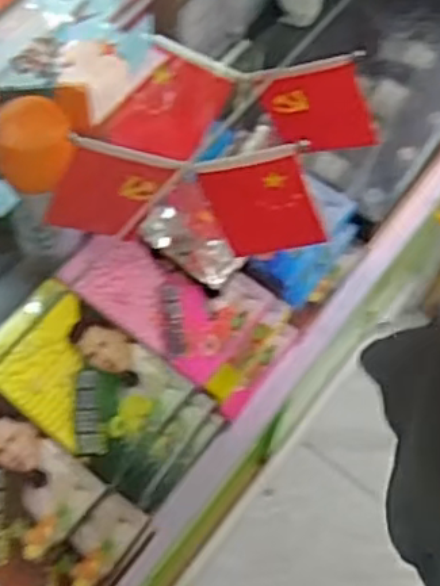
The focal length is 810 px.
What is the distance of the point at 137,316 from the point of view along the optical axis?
0.699m

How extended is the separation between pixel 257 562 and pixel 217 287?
0.678 m

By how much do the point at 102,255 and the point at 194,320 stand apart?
101mm

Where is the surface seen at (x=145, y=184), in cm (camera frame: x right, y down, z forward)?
(-5.7, -8.2, 61.4)

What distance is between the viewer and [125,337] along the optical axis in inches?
27.06

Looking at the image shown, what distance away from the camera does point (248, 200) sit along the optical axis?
62.0 centimetres

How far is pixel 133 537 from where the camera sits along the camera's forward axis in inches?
25.59

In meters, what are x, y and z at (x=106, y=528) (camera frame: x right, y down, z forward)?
(-0.090, 0.183, 0.647)

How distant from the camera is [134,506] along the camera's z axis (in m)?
0.656

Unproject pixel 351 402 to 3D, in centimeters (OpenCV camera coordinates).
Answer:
(20.4, 17.2, 136.9)

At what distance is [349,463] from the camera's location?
136.8 centimetres

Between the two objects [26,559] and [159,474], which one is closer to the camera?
[26,559]

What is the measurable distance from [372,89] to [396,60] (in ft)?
0.132

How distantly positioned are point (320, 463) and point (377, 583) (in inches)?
7.22

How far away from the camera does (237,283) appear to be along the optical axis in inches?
28.16

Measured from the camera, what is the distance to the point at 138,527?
2.143 ft

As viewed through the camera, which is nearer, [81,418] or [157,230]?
[81,418]

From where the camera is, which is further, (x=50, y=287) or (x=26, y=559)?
(x=50, y=287)

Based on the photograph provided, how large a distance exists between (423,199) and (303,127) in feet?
0.650

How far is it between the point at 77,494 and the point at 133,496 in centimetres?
5.0

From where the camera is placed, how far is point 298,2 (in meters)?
0.841
